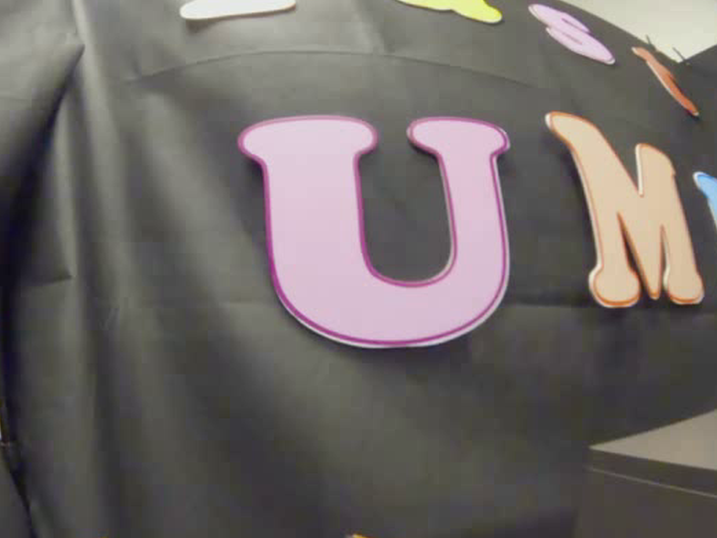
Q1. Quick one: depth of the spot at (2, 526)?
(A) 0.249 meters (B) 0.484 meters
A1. (A) 0.249 meters

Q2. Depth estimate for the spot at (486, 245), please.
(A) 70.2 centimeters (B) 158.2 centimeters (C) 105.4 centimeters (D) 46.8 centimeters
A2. (D) 46.8 centimeters

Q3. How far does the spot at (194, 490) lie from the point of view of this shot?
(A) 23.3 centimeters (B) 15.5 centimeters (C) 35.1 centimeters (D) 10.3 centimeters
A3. (C) 35.1 centimeters

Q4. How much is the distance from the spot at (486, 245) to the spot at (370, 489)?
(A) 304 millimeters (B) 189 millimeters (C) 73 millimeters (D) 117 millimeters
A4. (A) 304 millimeters

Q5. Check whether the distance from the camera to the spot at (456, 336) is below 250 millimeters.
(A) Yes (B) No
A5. (B) No

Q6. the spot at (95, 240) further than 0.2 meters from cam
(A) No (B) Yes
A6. (B) Yes

